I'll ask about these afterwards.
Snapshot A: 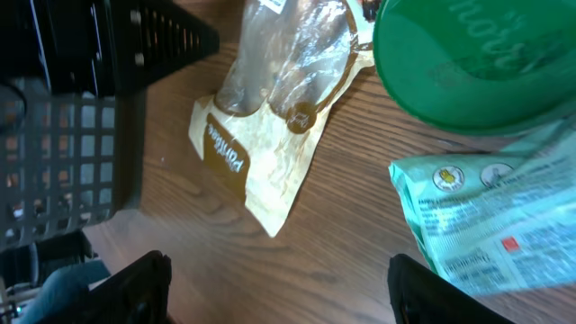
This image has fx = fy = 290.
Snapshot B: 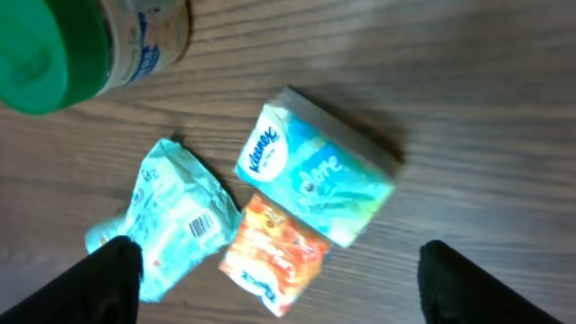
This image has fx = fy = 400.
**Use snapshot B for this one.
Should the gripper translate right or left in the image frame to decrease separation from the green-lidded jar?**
Left

